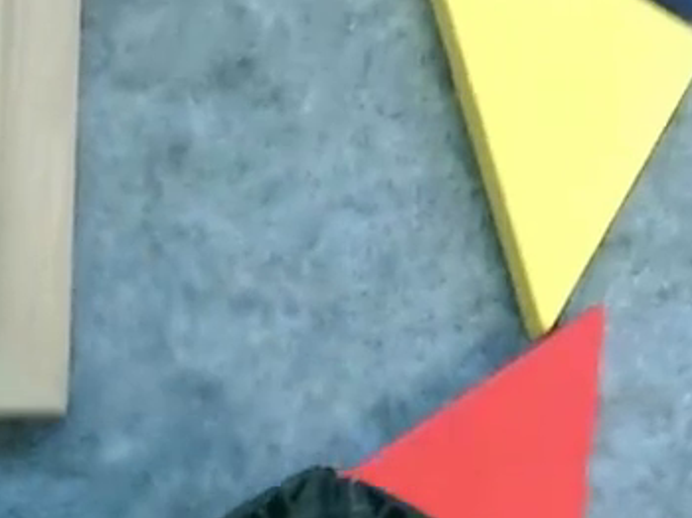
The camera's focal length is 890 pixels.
- What distance is the red triangle at (503, 459) from the camera at (centimetres)?
- 13.8 cm.
- I need the actual distance from pixel (418, 431) to the red triangle at (503, 459), not the on-screen one. [centimetres]
- 1.4 cm.
- Distance of pixel (84, 358) from the lens (centimetres)?
- 14.3 cm.
- Estimate how far pixel (370, 325) lies from pixel (40, 281) in the physical scene. [centimetres]
- 5.2 cm.
